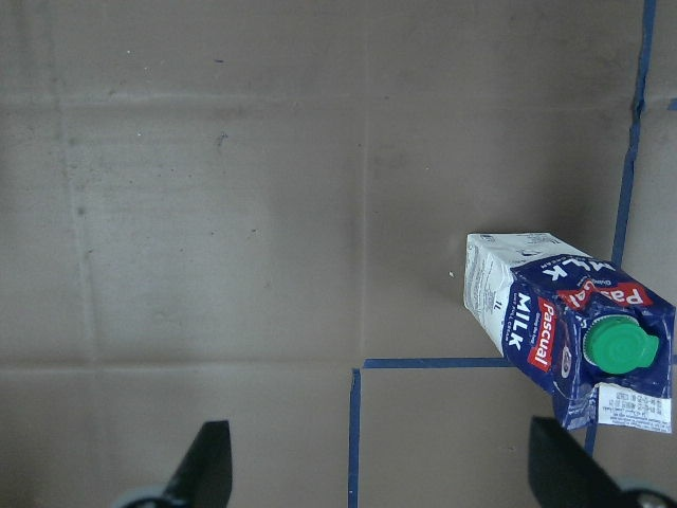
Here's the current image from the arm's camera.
Q1. Which of these two is further from the camera: the spot at pixel [510, 267], the spot at pixel [33, 440]? Answer in a sentence.
A1. The farther one is the spot at pixel [33, 440].

Q2. Determine whether the spot at pixel [86, 98] is located at a distance greater than 80 centimeters from the camera. Reply YES or NO.
A2. NO.

Q3. Taking 30 centimeters as the threshold, is the spot at pixel [105, 16] beyond it from the camera? Reply YES or NO.
A3. YES.

Q4. how far is the spot at pixel [105, 16] from the spot at pixel [396, 255] in real life
In cm, please. Tell me briefly.
A4. Close to 30.9 centimeters.

